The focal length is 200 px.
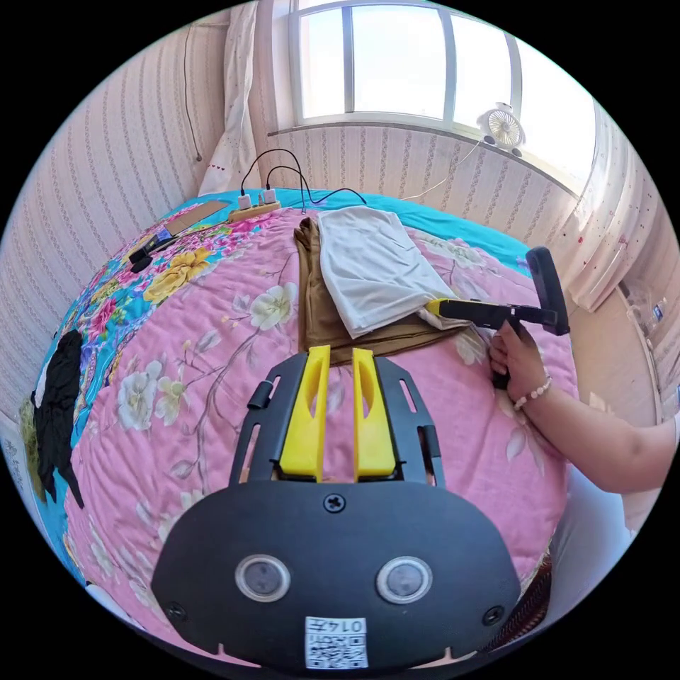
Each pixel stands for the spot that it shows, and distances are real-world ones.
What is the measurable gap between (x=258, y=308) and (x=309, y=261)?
0.127m

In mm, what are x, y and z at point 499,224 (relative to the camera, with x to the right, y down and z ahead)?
(864, -670, 764)

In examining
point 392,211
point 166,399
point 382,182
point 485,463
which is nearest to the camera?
point 485,463

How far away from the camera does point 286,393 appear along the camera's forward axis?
0.282 feet

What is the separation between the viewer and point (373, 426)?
2.92 inches

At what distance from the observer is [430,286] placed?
0.284 metres

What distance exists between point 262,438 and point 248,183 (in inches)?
65.83

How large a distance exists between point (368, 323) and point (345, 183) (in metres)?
1.262

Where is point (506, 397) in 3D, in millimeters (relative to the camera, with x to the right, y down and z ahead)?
(217, 67, 206)

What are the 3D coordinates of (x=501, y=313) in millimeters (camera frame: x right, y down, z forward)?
(195, -41, 197)

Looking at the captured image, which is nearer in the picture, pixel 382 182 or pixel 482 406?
pixel 482 406

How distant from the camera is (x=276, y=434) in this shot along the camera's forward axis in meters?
0.069

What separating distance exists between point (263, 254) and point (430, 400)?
0.410 m

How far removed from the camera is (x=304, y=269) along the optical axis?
32.1 cm

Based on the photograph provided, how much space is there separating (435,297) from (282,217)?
50.8 cm

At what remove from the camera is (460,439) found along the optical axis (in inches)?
7.18

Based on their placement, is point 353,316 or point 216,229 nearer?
point 353,316

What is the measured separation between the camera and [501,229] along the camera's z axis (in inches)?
30.54

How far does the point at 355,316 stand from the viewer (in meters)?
0.249

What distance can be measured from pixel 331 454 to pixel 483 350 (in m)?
0.246

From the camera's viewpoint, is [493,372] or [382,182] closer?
[493,372]

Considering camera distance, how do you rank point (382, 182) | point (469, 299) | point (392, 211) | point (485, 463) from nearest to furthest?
point (485, 463) → point (469, 299) → point (392, 211) → point (382, 182)

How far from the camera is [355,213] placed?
393mm
